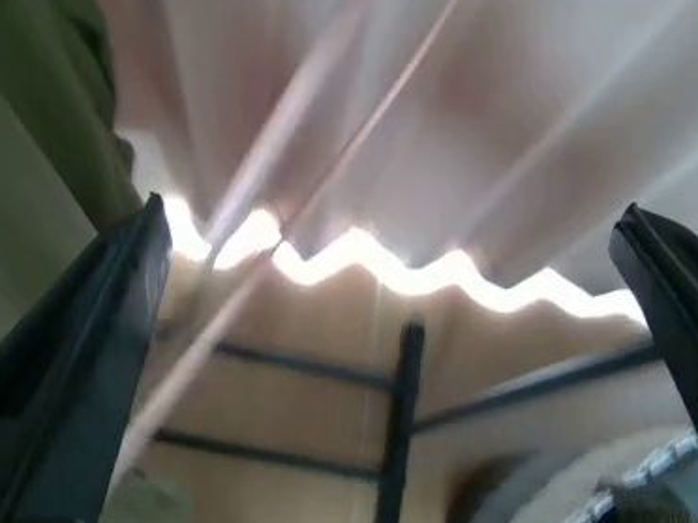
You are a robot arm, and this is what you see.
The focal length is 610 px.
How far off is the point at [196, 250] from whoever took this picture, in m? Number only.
0.996
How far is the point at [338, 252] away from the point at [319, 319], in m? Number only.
0.125
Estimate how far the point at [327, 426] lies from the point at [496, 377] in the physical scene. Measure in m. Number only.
0.308
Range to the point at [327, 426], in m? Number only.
0.976
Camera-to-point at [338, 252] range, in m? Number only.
1.063
